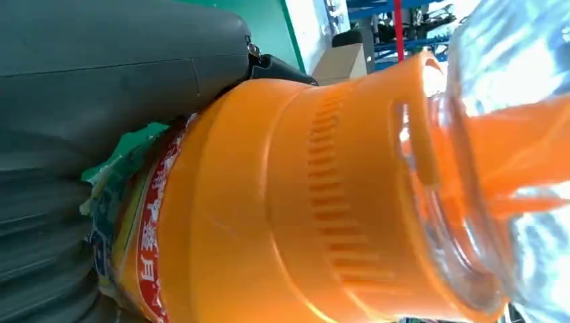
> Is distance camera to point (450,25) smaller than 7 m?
yes
